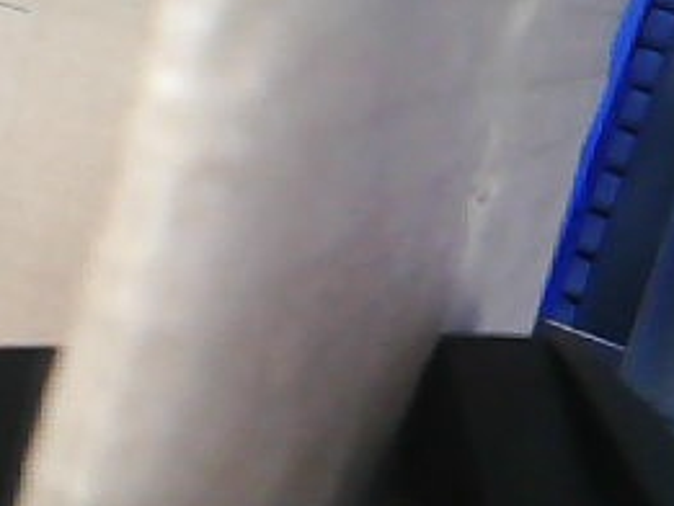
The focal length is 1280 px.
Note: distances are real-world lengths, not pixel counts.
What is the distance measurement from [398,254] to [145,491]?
3.5 cm

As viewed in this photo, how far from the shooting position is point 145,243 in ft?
0.208

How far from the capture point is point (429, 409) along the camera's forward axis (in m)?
0.109

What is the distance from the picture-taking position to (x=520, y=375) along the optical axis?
0.349ft

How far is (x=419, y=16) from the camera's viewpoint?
8.4 centimetres

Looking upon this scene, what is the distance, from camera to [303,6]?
0.215ft

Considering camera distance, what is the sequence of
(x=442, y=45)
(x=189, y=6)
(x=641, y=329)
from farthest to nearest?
(x=641, y=329) > (x=442, y=45) > (x=189, y=6)

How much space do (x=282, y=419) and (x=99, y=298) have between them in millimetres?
18

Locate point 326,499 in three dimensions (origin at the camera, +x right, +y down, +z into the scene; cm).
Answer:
(-0.1, 1.7, 9.5)

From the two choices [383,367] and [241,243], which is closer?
[241,243]

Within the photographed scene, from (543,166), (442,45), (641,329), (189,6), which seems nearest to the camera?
(189,6)

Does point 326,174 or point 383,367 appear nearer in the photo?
point 326,174

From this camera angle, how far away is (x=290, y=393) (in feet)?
0.257

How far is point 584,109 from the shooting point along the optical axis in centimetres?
18.4

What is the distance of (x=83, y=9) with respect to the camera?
12.92 inches

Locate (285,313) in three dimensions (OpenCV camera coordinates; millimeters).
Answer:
(-3, 3, 73)

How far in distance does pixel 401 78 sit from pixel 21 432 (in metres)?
0.039

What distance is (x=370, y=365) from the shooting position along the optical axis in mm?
95

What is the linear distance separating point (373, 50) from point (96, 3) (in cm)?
26.4

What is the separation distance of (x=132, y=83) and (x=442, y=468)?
23.8 centimetres

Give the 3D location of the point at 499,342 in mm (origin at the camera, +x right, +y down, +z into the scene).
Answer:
(14, 7, 111)

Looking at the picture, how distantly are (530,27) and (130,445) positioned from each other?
0.075 meters

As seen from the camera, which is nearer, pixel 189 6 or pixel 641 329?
pixel 189 6
